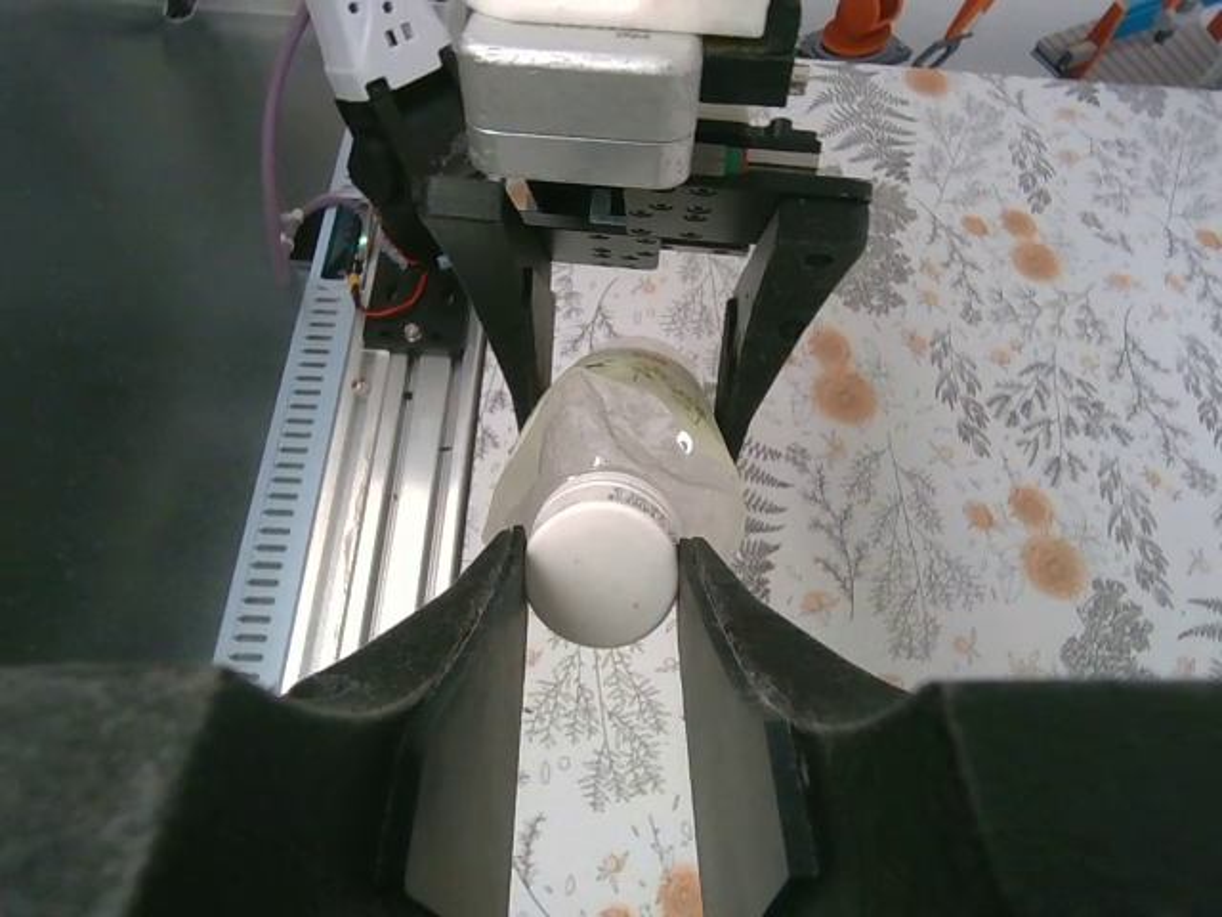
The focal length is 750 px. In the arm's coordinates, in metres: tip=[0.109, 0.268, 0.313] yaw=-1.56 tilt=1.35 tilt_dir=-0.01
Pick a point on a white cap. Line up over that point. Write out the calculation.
White cap: pixel (600, 560)
Spot straight below the gripper: (605, 552)
Gap right in the image ≈ -0.002 m
Gap up in the image ≈ -0.006 m
Image right, in the arm's axes = (cos(yaw), sin(yaw)) = (cos(-1.56), sin(-1.56)) = (0.011, -1.000)
Image up, in the arm's axes = (-sin(yaw), cos(yaw)) = (1.000, 0.011)
Move = gap right × image right + gap up × image up = -0.002 × (0.011, -1.000) + (-0.006) × (1.000, 0.011) = (-0.006, 0.002) m
Target = tip + move = (0.109, 0.268) + (-0.006, 0.002) = (0.103, 0.270) m
Length of the move = √((-0.006)² + 0.002²) = 0.006 m
Already lined up (within 0.02 m)? 0.006 < 0.02, so yes
